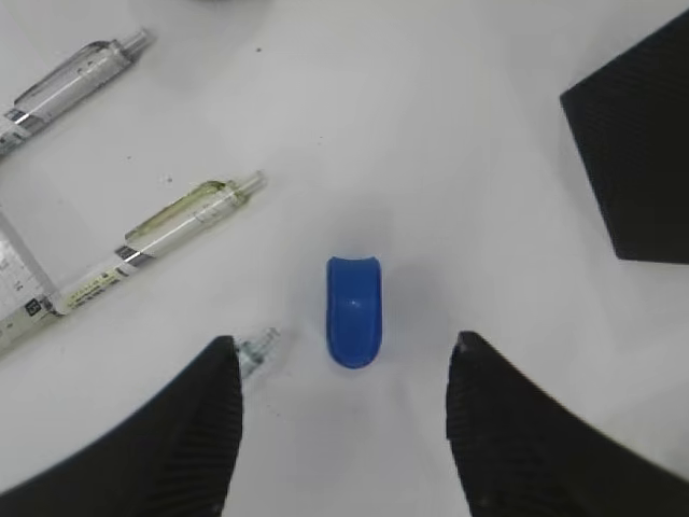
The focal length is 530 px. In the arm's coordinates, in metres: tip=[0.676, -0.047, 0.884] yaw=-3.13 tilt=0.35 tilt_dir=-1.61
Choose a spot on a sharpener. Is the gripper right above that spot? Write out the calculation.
Sharpener: pixel (355, 307)
Where the gripper would land: (335, 297)
Error right in the image ≈ 0.007 m
Error up in the image ≈ -0.003 m
Image right, in the arm's axes = (cos(yaw), sin(yaw)) = (cos(-3.13), sin(-3.13)) = (-1.000, -0.012)
Image up, in the arm's axes = (-sin(yaw), cos(yaw)) = (0.012, -1.000)
Move = error right · image right + error up · image up = 0.007 · (-1.000, -0.012) + (-0.003) · (0.012, -1.000) = (-0.007, 0.003) m
Target = tip + move = (0.676, -0.047) + (-0.007, 0.003) = (0.669, -0.044) m
Length of the move = √((-0.007)² + 0.003²) = 0.008 m
Lined up (within 0.02 m)? 0.008 < 0.02, so yes
